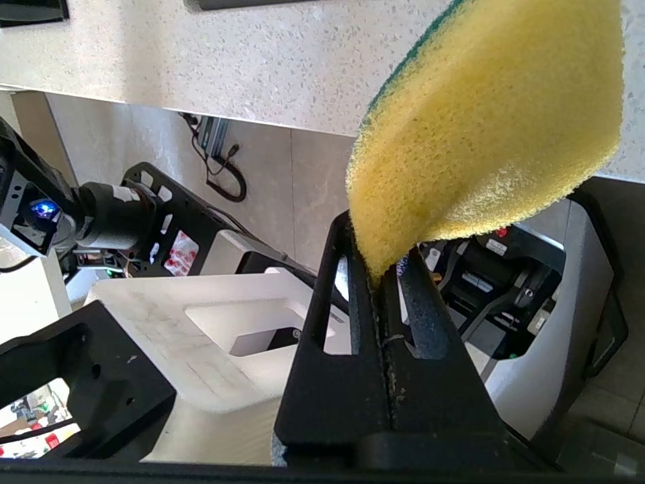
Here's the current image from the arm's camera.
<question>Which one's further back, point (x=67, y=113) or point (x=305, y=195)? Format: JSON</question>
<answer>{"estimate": "point (x=67, y=113)"}</answer>
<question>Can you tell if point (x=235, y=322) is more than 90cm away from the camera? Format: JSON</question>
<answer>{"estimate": false}</answer>
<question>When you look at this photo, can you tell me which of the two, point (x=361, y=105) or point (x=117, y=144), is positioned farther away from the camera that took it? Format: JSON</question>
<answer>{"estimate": "point (x=117, y=144)"}</answer>
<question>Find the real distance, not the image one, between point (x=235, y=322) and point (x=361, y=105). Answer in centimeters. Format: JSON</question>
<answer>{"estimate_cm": 20.6}</answer>
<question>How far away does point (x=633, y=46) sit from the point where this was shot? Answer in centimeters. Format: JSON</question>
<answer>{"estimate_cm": 21.9}</answer>
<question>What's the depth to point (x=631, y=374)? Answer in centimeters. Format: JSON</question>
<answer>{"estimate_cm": 104.2}</answer>
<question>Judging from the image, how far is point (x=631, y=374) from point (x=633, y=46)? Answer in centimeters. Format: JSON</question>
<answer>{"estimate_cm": 110.2}</answer>
